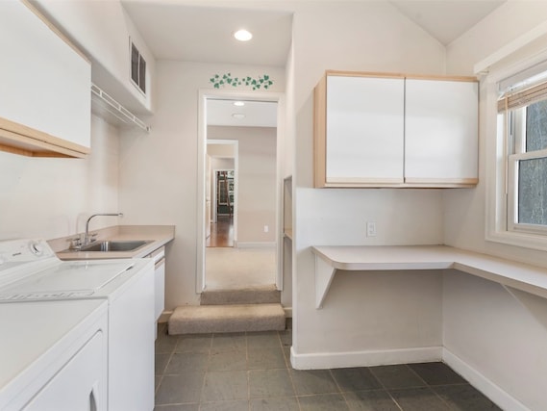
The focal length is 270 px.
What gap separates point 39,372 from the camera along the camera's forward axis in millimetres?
641

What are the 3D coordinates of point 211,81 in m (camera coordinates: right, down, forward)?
(-0.63, -1.26, 2.77)

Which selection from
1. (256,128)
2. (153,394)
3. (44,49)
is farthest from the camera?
(256,128)

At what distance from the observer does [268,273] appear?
3.47m

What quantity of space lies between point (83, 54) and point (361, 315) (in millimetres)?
2467

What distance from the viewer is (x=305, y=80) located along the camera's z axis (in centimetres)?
203

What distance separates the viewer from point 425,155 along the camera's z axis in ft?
6.11

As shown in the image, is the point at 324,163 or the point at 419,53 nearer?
the point at 324,163

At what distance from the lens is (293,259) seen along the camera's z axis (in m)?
2.05

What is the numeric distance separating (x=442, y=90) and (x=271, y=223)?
12.7ft

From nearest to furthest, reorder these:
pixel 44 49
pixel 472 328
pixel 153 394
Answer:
pixel 44 49
pixel 153 394
pixel 472 328

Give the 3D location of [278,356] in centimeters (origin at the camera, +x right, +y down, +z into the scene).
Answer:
(4, 120, 217)

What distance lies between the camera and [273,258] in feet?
14.3

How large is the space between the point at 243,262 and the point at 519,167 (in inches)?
129

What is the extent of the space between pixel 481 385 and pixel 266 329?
160 centimetres

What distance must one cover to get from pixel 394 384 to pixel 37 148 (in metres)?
2.59

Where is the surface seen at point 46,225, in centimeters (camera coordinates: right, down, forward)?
(-144, 13, 171)

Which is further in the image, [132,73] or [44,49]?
[132,73]

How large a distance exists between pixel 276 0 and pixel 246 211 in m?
3.75

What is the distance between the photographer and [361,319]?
2092 mm

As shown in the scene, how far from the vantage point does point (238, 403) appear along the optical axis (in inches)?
65.8

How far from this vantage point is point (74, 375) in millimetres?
800
